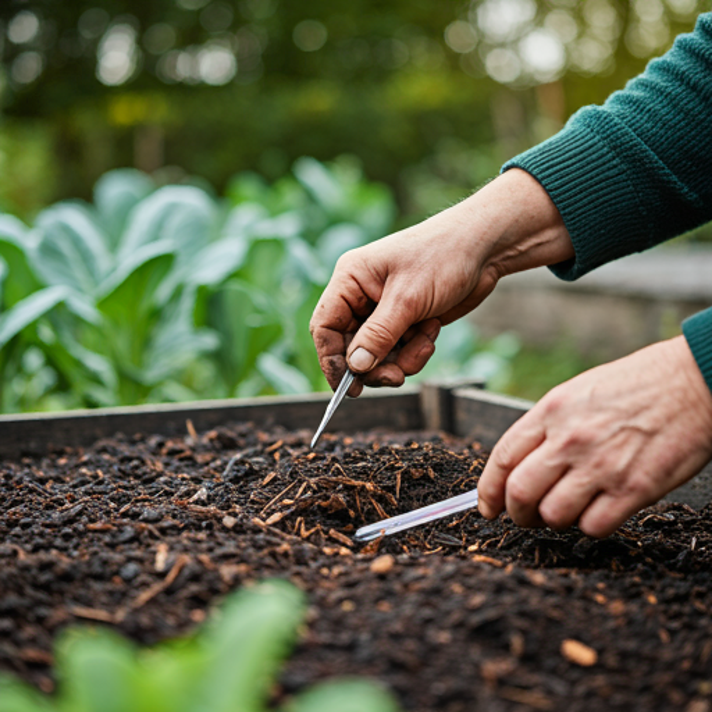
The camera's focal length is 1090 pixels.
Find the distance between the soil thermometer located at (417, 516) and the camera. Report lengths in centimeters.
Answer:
75.2
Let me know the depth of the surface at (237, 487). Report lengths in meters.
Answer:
0.798
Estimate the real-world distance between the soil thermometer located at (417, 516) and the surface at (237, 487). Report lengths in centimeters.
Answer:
13.9
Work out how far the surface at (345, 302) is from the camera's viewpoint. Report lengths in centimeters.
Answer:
84.1
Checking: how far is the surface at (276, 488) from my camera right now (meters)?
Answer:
0.792
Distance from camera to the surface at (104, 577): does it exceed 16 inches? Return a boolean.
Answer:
True
